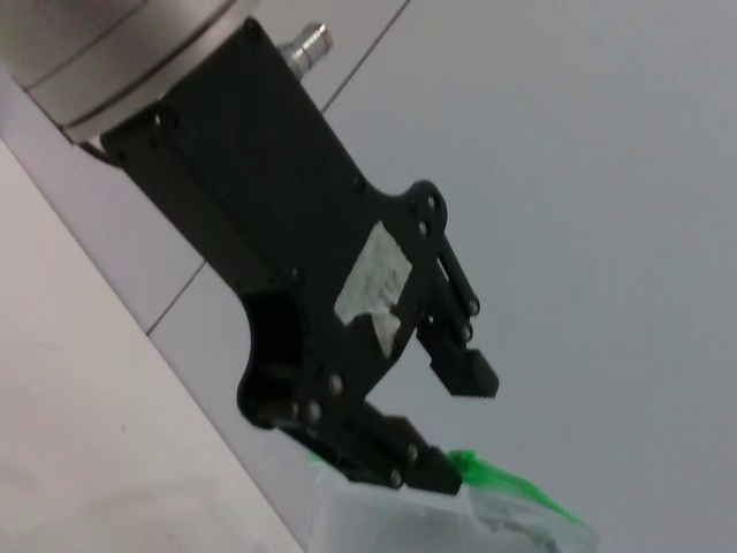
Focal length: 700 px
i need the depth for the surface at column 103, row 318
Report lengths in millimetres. 549 mm
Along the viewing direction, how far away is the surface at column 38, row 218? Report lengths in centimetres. 60.9 cm
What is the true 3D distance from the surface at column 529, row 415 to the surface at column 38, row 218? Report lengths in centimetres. 44.5 cm
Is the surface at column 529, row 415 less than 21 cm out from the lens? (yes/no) no
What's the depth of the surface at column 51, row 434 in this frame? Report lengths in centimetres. 40.5 cm
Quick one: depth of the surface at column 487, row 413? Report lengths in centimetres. 45.9 cm
